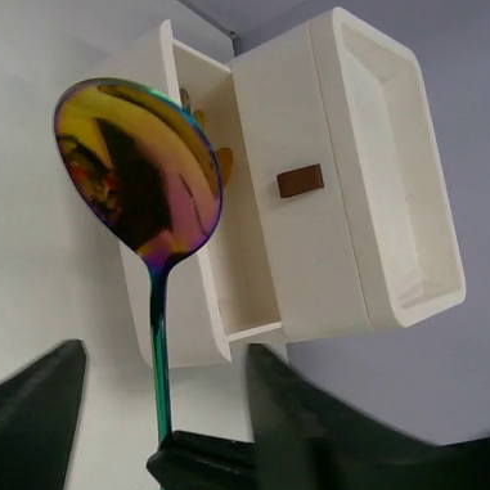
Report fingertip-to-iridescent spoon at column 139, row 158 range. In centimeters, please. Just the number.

5.7

